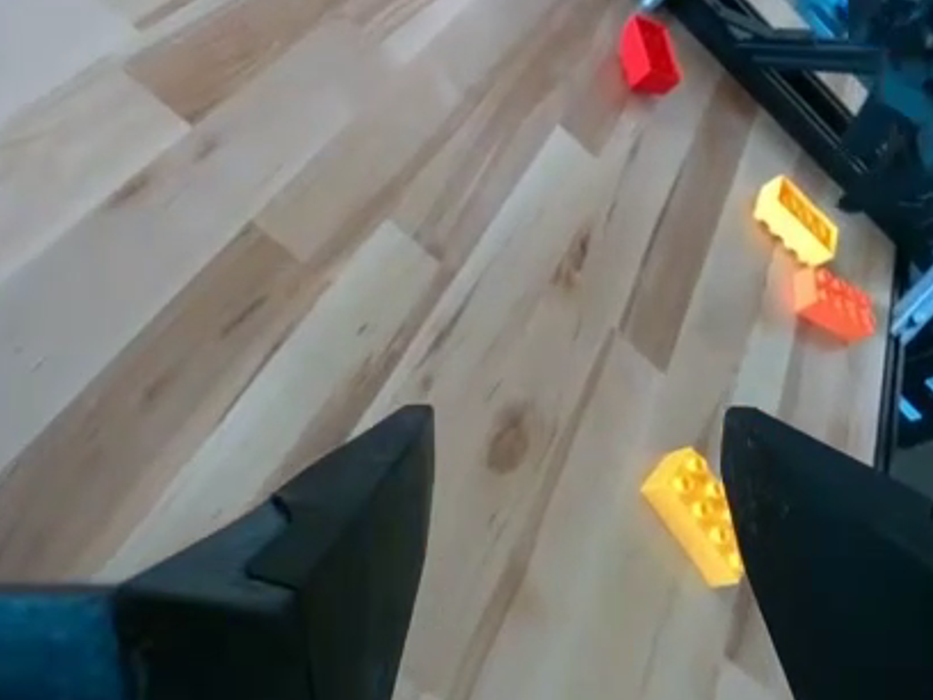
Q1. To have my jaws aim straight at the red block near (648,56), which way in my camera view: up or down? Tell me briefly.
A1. Shift up.

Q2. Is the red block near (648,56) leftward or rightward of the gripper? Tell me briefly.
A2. Right, that's it.

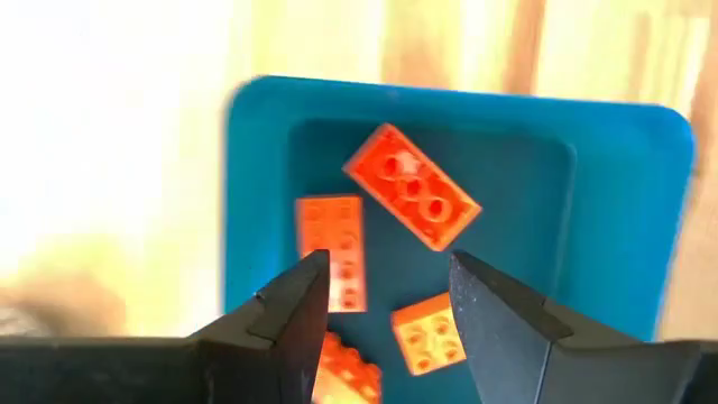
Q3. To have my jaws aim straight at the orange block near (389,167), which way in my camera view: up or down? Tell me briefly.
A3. Shift up.

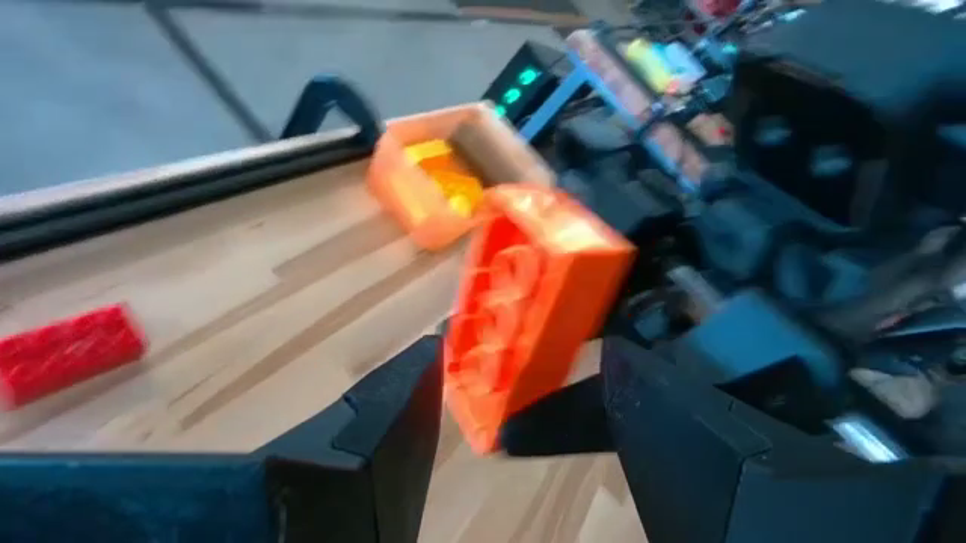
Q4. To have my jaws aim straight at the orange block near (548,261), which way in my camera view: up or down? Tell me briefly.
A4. Shift up.

